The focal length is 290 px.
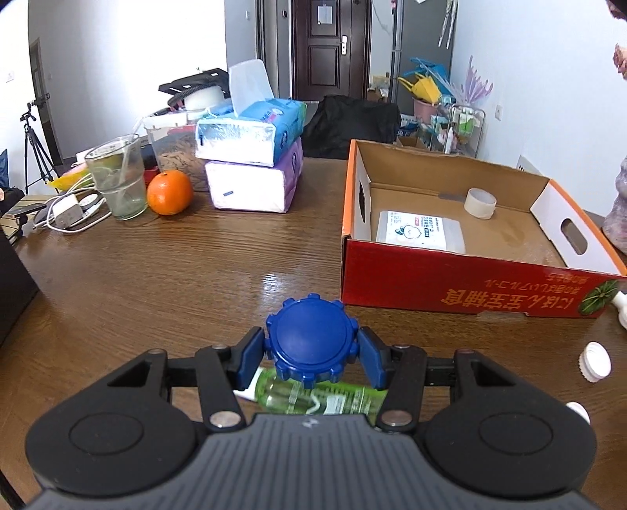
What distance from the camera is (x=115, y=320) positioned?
230 mm

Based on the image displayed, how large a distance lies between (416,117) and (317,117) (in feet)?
4.425

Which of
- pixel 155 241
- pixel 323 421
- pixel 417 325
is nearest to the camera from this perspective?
pixel 323 421

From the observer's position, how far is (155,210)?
0.341 metres

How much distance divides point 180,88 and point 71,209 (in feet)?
0.830

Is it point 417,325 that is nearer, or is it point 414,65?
point 417,325

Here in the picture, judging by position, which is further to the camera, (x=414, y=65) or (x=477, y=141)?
(x=414, y=65)

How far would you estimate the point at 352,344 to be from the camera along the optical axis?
0.442 ft

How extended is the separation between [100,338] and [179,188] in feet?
0.685

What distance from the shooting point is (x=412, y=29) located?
6.364 ft

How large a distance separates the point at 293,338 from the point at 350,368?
0.302ft

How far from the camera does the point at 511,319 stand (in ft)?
0.763

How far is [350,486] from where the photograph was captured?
0.131 feet

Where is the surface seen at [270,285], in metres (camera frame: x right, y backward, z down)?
(-0.039, -0.268, 0.022)

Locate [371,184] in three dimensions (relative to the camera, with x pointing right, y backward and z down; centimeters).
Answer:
(8.5, -40.4, -11.1)

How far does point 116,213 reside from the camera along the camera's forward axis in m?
0.347

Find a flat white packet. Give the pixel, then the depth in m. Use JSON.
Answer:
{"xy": [419, 232], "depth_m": 0.256}

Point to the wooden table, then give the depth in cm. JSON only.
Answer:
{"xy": [157, 267], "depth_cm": 28.5}

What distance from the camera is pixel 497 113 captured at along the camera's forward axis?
1330 mm
